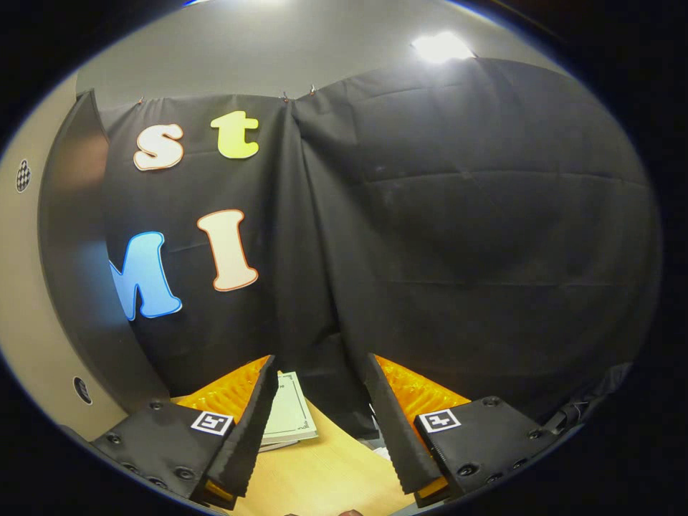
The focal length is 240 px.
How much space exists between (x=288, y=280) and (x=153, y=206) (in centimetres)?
54.5

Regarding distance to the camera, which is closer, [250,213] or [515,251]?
[515,251]

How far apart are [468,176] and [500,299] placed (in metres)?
0.380

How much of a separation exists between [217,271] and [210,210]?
0.757 feet

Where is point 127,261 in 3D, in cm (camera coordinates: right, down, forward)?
(-60.4, 0.7, 42.9)

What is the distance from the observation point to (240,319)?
0.682m

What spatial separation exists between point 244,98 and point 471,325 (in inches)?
50.73

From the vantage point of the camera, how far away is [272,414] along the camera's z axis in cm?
39.3

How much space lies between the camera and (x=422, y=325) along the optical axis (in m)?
0.648

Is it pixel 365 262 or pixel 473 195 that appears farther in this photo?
pixel 365 262

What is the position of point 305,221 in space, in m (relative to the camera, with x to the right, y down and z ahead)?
(-0.134, -0.146, 0.792)

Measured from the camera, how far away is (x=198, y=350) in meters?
0.564

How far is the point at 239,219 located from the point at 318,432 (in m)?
0.773

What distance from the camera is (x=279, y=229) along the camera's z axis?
2.564ft

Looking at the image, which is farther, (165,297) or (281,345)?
(281,345)

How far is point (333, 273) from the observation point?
0.746m

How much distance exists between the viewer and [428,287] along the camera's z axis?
2.050ft

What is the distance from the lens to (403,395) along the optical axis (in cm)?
9.8

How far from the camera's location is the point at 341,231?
0.731 m

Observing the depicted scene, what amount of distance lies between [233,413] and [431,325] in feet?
2.175

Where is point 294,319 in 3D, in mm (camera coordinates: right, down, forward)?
(-175, 253, 787)
